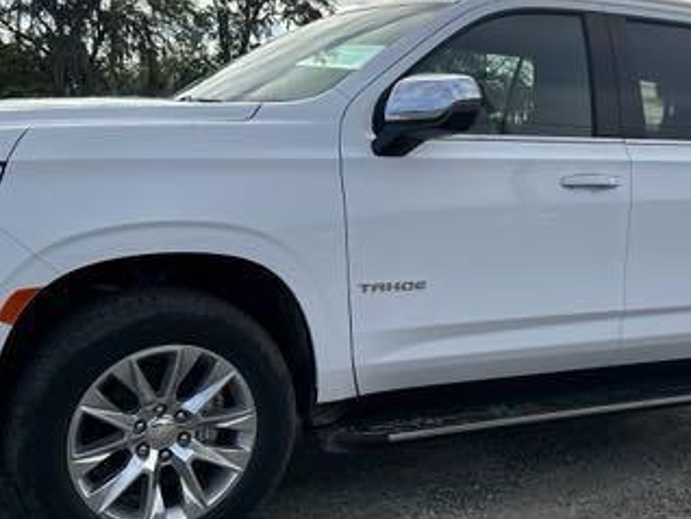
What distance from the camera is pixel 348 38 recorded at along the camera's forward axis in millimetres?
3942

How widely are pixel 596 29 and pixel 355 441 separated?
6.28 feet

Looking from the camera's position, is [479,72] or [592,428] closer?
[479,72]

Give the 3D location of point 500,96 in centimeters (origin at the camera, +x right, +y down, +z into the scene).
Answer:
(58, -61, 371)

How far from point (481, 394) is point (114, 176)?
1558 mm

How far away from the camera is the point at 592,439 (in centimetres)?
468

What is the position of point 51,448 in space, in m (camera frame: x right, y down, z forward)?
(-0.86, 0.56, 3.03)

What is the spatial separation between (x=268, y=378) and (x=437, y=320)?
0.65 m

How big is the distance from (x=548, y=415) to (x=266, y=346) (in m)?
1.16

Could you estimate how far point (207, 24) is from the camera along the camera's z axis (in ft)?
103

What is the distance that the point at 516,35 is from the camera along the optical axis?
380 centimetres

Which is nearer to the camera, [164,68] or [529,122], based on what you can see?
[529,122]

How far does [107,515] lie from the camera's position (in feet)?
10.4

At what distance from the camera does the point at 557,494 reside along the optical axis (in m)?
4.00

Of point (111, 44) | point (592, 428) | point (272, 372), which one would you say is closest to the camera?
point (272, 372)

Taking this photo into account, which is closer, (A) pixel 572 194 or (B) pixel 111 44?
(A) pixel 572 194

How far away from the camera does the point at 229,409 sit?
10.8ft

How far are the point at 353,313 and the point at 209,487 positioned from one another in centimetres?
73

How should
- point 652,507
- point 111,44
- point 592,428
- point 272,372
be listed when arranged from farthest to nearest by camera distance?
1. point 111,44
2. point 592,428
3. point 652,507
4. point 272,372

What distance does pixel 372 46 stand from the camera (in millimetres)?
3704

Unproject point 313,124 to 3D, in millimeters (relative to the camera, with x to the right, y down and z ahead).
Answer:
(-102, -448, 3346)

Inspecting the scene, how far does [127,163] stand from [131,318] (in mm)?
464

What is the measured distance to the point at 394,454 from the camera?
4.41 m
